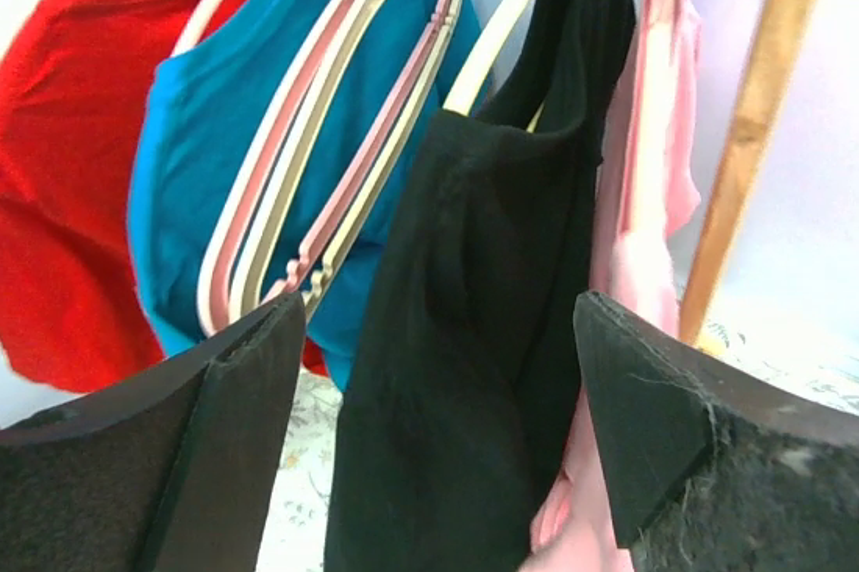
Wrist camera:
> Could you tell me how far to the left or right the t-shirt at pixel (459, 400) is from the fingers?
right: 0.9 cm
